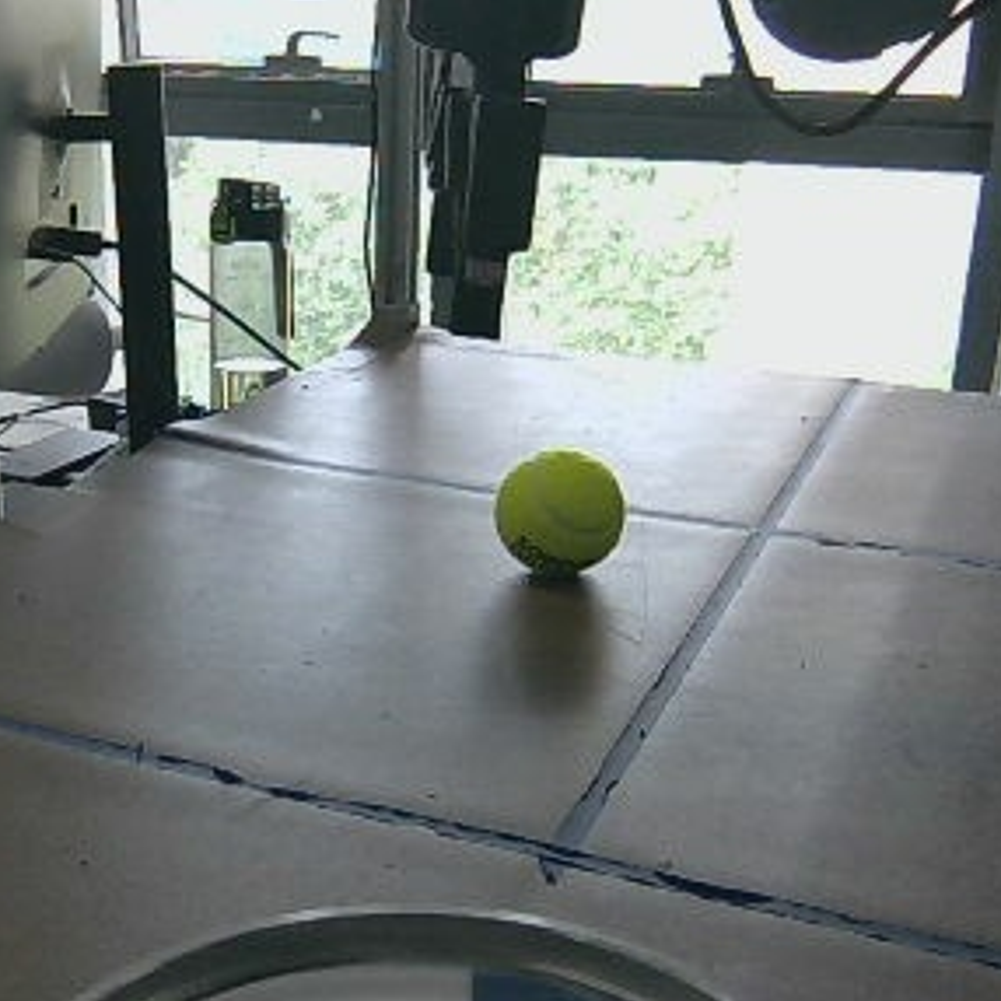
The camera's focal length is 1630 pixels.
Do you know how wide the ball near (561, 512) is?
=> 6.6 centimetres
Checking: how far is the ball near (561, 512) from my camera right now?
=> 83.3 centimetres
